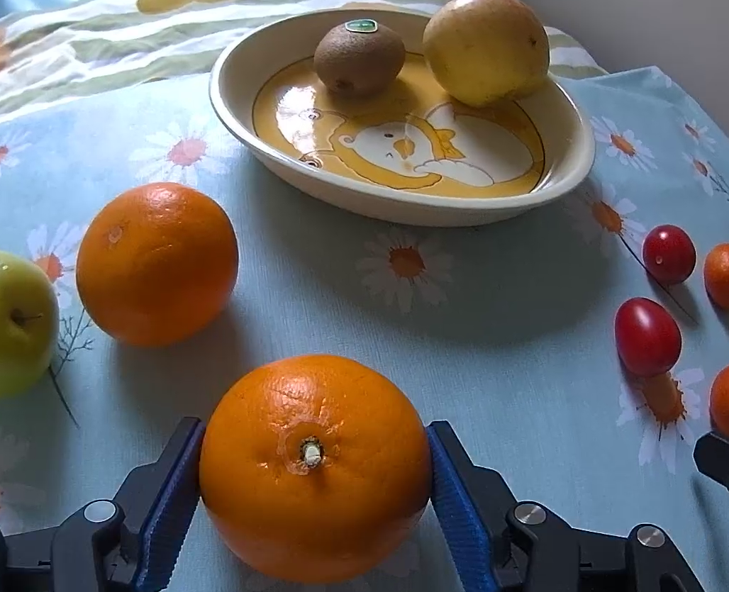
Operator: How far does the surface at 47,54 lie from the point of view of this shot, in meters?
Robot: 0.592 m
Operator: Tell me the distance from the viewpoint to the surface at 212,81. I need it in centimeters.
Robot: 18.1 cm
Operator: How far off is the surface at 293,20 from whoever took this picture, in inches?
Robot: 9.1 in
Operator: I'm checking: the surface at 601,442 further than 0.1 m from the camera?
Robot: yep
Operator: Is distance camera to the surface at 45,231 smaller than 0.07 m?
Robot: nope
